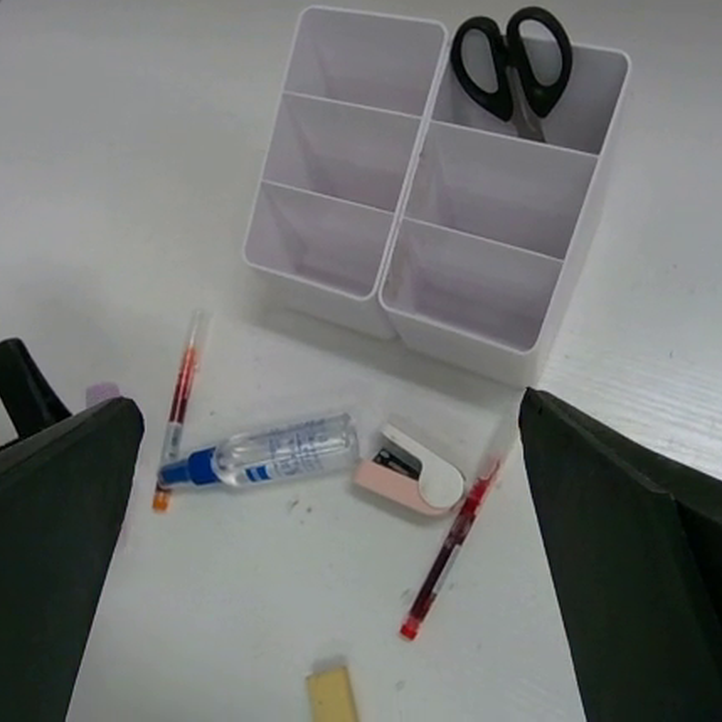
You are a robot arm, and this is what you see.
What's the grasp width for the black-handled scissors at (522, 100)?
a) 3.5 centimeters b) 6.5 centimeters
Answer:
b
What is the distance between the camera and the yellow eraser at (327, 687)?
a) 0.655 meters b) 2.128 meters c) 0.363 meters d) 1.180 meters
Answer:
c
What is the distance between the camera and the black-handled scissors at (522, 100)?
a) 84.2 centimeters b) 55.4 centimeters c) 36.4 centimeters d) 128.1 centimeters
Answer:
c
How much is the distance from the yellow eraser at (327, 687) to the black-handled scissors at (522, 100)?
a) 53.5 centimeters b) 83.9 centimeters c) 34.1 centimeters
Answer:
c
